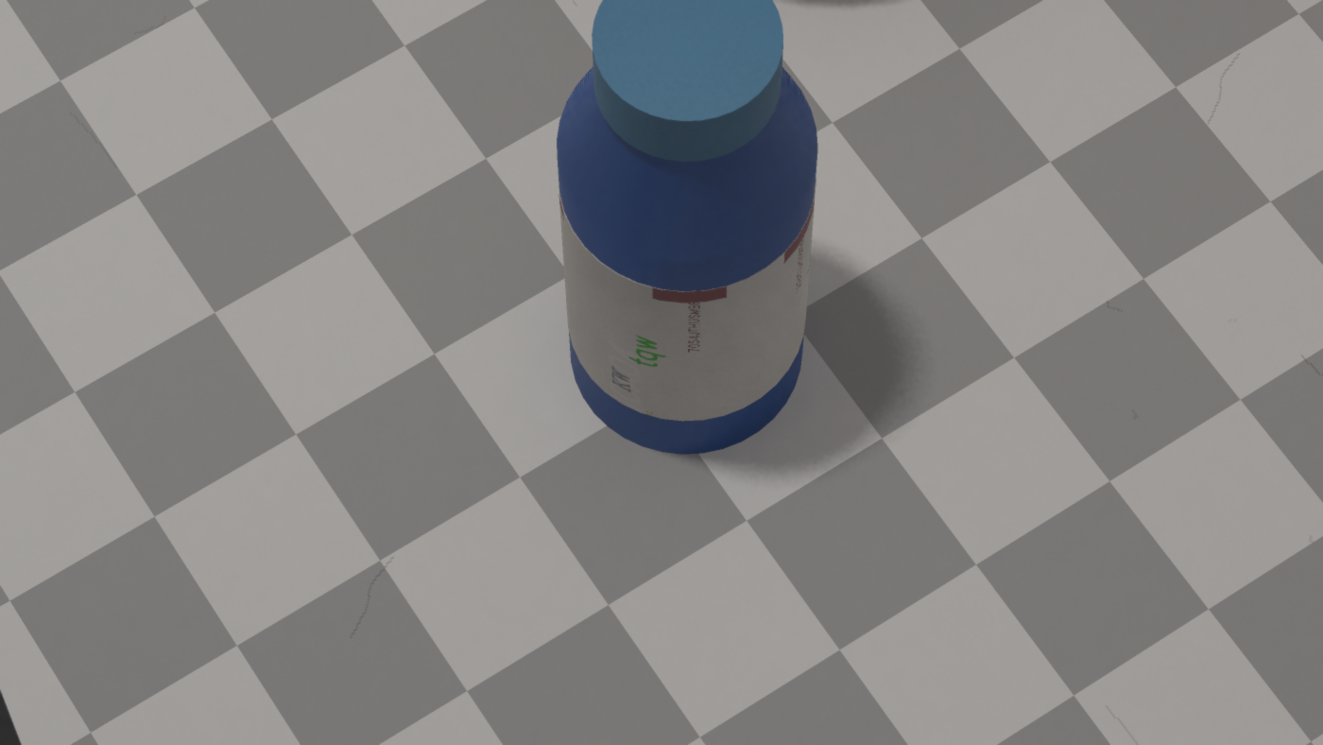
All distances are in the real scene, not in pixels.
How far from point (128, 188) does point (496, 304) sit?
0.246 feet

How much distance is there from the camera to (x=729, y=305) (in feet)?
1.881

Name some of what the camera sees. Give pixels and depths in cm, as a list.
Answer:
- bottle (686,221): 55.0 cm

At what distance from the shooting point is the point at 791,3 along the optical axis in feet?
2.189

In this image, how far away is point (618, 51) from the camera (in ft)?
1.749

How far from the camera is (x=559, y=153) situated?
56.3cm

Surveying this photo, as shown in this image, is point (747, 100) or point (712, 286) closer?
point (747, 100)

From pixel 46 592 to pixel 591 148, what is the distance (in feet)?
0.459

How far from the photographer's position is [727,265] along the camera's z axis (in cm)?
56.0

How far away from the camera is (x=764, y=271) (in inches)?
22.39

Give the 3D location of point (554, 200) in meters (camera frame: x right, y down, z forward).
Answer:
(-0.020, -0.033, 0.649)

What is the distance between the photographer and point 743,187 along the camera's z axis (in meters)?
0.548

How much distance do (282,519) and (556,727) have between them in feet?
0.211

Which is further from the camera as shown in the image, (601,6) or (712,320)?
(712,320)

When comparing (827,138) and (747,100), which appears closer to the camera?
(747,100)

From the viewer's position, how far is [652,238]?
21.80 inches

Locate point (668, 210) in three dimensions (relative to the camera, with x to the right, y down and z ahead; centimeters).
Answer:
(0.1, -2.6, 54.9)

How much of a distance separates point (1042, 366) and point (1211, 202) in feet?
0.157
